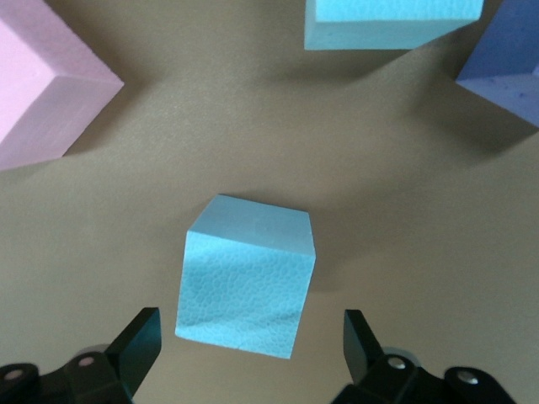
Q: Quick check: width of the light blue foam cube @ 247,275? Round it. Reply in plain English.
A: I'd put it at 0.06 m.
